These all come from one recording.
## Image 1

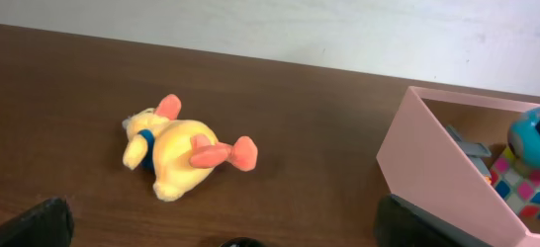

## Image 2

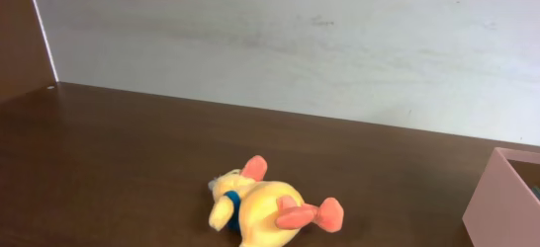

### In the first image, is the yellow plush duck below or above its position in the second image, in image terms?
above

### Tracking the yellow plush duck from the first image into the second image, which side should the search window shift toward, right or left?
right

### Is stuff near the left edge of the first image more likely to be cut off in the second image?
no

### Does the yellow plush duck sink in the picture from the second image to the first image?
no

